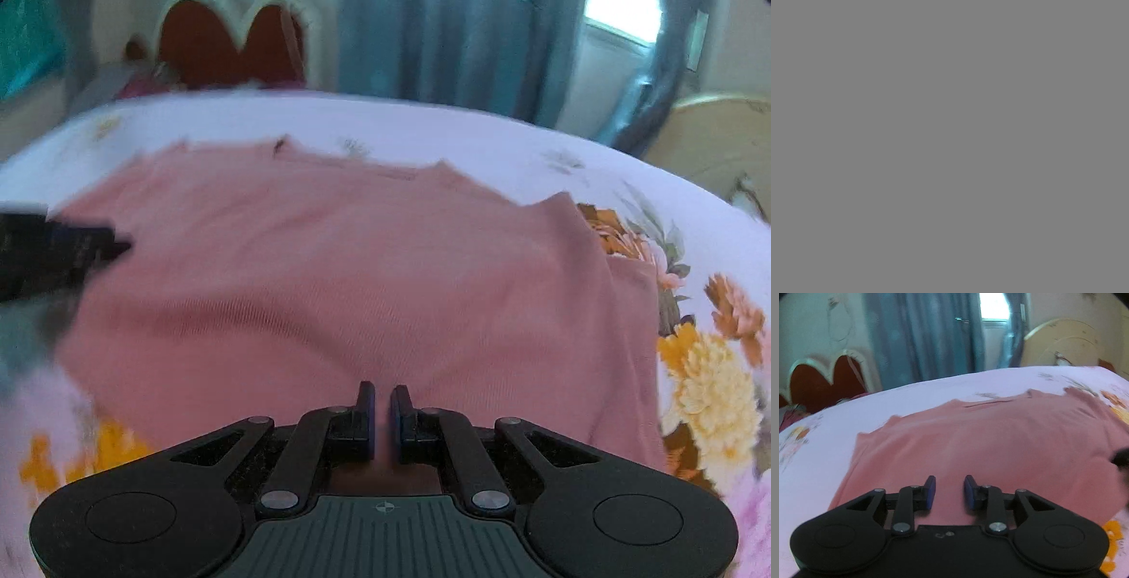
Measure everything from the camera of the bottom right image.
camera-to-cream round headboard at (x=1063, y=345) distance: 110.2 cm.
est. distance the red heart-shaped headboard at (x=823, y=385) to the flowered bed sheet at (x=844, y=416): 122.3 cm.
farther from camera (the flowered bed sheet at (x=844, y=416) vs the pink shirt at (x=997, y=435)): The flowered bed sheet.
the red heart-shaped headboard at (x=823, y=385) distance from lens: 108.0 cm.
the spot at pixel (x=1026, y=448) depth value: 18.4 cm.
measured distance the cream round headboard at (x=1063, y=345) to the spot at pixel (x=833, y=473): 185.7 cm.
